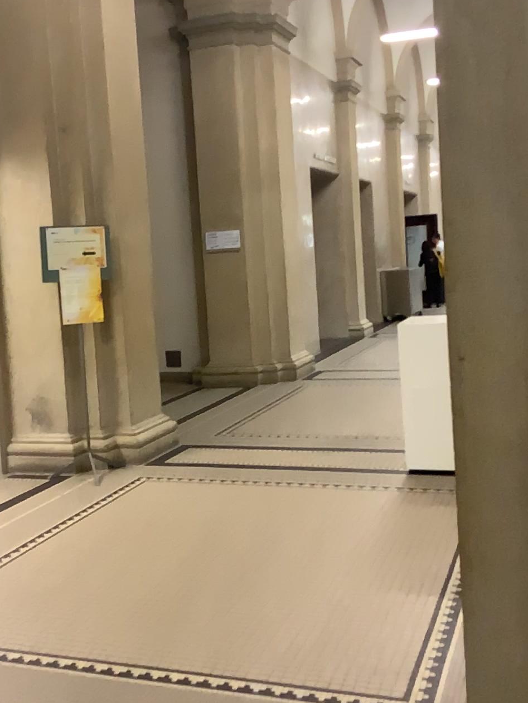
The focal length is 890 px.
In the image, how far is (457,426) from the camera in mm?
1909

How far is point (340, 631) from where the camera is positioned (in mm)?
3598

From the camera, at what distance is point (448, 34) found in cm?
174

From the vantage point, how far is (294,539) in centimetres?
472

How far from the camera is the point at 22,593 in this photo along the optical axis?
413 centimetres

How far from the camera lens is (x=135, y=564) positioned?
14.6 feet

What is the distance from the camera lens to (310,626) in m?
3.65

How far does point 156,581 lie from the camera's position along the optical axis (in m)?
4.23

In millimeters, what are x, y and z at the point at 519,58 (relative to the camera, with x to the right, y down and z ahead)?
(467, -535, 1618)

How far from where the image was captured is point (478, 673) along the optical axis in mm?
1898

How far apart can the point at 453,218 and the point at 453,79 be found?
27 cm

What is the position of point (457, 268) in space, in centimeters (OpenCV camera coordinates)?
(39, -17, 183)

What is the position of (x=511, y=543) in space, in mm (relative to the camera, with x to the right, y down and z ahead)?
(470, 365, 1738)
